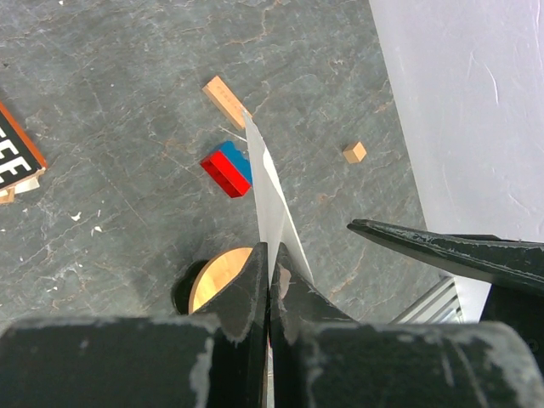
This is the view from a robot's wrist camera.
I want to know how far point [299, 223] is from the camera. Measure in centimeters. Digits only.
56.4

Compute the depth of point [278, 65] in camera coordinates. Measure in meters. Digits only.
0.560

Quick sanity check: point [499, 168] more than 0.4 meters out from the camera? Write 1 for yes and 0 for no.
1

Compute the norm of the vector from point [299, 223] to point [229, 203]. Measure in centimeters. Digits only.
12.5

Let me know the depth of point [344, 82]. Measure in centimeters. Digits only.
64.3

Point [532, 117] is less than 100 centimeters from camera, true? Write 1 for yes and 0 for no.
1

